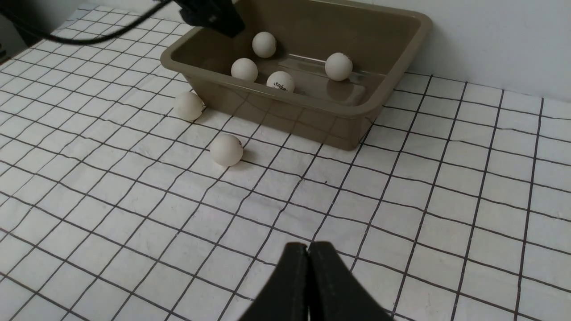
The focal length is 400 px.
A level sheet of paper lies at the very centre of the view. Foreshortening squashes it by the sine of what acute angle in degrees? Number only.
45
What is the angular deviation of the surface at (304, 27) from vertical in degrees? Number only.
4
